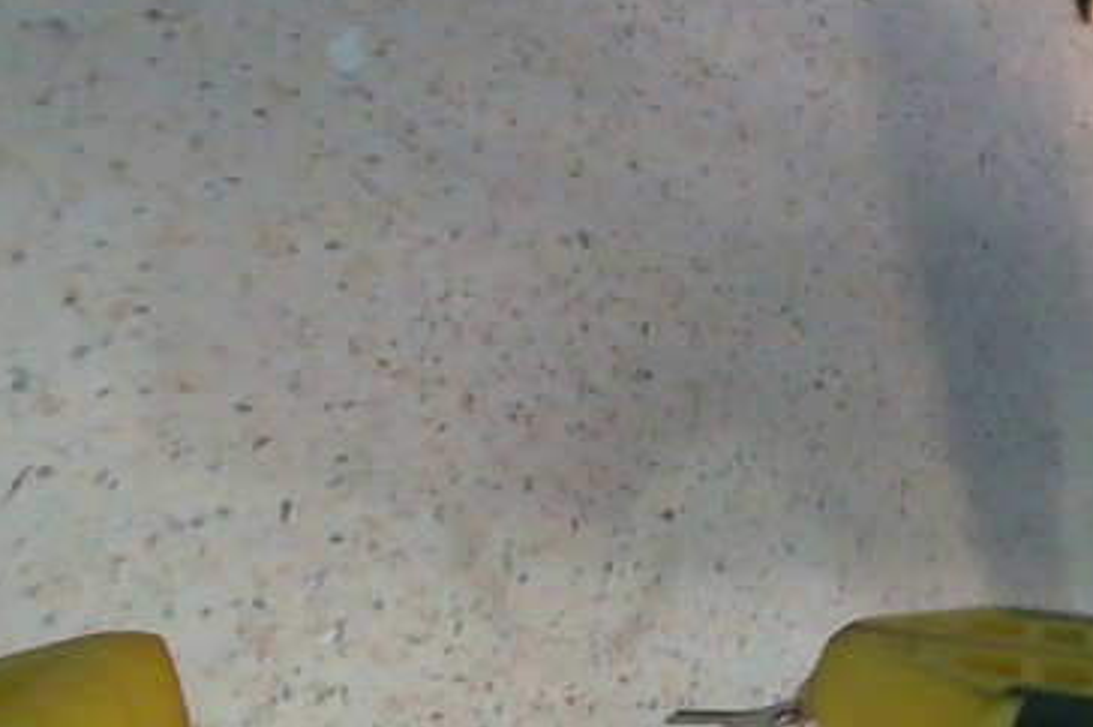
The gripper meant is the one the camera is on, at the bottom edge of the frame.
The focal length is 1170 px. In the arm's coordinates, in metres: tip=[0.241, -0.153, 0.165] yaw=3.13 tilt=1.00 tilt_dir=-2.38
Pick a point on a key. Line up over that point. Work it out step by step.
Key: at (740, 722)
Going straight down, the gripper lands at: (50, 565)
Error right in the picture ≈ 0.168 m
Error up in the picture ≈ -0.050 m
Picture right, in the arm's axes = (cos(yaw), sin(yaw)) = (cos(3.13), sin(3.13)) = (-1.000, 0.012)
Picture up, in the arm's axes = (-sin(yaw), cos(yaw)) = (-0.012, -1.000)
Move = error right · picture right + error up · picture up = 0.168 · (-1.000, 0.012) + (-0.050) · (-0.012, -1.000) = (-0.167, 0.052) m
Target = tip + move = (0.241, -0.153) + (-0.167, 0.052) = (0.074, -0.101) m
Distance to move = √((-0.167)² + 0.052²) = 0.175 m
Lined up to begin with (within 0.02 m)? 0.175 ≥ 0.02, so no
